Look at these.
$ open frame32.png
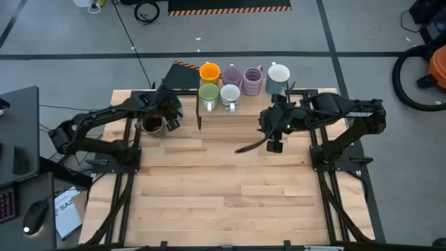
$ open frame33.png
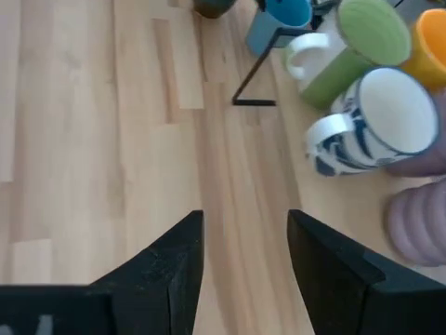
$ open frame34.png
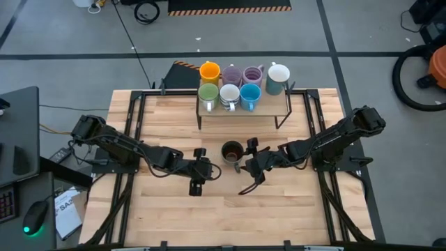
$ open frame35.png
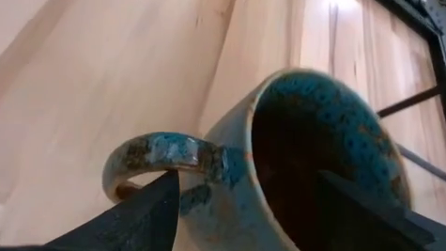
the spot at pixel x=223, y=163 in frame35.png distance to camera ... 11.8 centimetres
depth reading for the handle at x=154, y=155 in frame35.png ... 10.6 centimetres
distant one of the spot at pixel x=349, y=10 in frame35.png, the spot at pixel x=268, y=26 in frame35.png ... The spot at pixel x=349, y=10 in frame35.png
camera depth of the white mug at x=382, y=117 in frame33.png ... 25.5 centimetres
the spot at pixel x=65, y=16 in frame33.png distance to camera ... 48.3 centimetres
